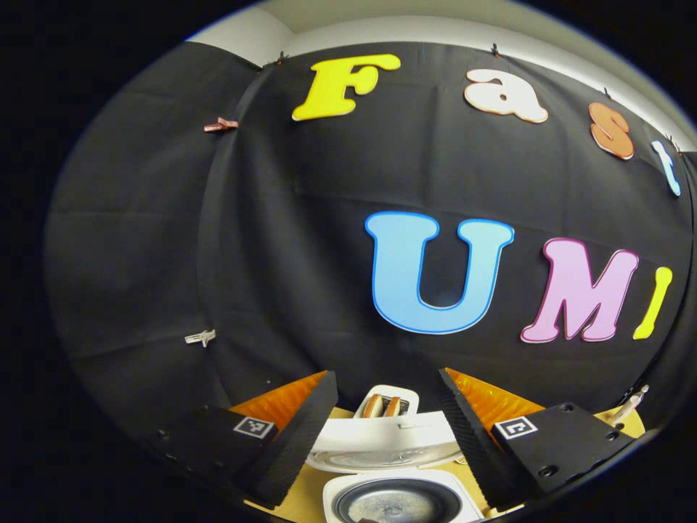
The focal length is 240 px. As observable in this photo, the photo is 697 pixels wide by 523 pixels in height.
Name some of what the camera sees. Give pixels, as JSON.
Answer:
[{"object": "raised lid", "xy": [382, 444]}]

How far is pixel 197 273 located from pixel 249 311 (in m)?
0.206

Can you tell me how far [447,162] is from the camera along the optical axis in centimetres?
45.1

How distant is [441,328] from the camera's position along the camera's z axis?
48.1 centimetres

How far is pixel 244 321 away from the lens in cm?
62.8

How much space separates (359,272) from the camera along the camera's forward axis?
0.545 metres

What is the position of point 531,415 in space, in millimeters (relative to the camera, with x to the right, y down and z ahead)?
(72, 73, 51)

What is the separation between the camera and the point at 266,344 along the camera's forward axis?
621 millimetres

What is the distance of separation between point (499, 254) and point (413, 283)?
211mm

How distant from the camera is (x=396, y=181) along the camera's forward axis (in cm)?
49.5

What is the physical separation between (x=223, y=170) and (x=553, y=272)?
3.107 feet

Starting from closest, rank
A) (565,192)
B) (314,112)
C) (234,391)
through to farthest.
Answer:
(565,192), (314,112), (234,391)

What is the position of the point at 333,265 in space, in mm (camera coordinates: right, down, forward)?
(-37, 11, 564)

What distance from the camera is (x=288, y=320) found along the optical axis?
1.956ft

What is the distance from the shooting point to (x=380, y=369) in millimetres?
537

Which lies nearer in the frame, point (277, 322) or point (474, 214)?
point (474, 214)

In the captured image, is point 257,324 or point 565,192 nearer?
point 565,192

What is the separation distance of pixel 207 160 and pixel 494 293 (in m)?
0.884
